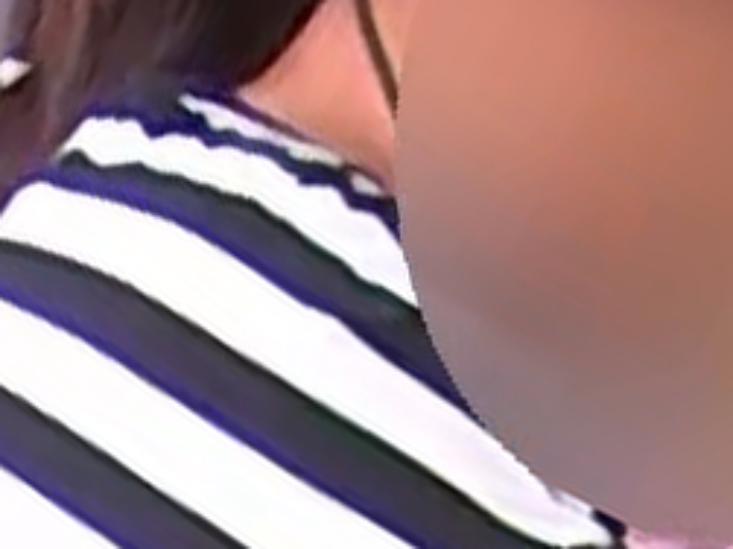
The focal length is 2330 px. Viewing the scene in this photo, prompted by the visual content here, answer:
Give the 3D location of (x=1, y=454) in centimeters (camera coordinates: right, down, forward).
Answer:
(-9.1, 4.5, 57.7)

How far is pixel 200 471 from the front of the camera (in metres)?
0.541

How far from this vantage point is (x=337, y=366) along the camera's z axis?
54.4 cm

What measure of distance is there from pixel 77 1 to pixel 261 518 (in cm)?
28.3

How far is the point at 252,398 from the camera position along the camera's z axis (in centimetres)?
54.1

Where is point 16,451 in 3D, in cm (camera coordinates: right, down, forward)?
(-8.7, 4.4, 57.5)

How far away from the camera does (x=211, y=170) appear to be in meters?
0.620

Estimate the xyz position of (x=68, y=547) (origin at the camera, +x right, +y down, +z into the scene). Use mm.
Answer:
(-71, 66, 557)

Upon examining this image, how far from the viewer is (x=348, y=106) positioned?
695 mm

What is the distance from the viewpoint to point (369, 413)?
54.2 cm

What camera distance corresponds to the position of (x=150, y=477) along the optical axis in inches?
21.67

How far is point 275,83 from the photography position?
2.355 ft

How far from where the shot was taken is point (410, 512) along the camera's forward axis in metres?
0.510
